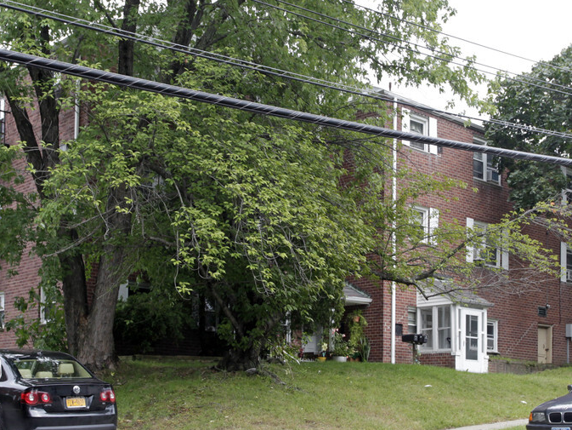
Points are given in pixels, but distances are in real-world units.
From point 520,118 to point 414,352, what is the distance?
9502mm

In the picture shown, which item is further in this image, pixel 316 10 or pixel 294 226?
pixel 316 10

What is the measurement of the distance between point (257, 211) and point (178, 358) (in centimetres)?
1122

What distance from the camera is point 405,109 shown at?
76.0ft

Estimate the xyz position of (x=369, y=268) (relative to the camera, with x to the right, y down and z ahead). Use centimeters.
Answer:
(179, 115, 1769)

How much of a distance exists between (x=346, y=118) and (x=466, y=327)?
1060 cm

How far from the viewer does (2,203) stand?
56.4 ft

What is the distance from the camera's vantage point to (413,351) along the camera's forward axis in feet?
81.9

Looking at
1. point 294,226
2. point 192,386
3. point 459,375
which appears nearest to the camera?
point 294,226

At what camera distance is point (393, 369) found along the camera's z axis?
827 inches

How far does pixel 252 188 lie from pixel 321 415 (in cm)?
458

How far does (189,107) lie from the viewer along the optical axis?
14.7 meters

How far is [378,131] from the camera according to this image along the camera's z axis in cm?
1177

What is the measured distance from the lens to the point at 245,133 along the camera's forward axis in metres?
14.8

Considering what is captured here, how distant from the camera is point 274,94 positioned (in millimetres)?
16966

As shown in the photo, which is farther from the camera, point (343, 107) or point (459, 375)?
point (459, 375)

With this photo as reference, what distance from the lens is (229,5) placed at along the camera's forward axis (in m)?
16.0

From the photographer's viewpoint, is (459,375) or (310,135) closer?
(310,135)

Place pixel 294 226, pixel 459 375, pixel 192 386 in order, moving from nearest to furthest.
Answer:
pixel 294 226
pixel 192 386
pixel 459 375

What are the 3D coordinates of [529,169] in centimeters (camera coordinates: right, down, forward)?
(820, -155, 2789)

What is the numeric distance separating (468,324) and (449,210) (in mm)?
3675

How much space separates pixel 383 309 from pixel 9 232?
474 inches

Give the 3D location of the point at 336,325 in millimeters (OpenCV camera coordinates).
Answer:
(1249, 2704, 20162)
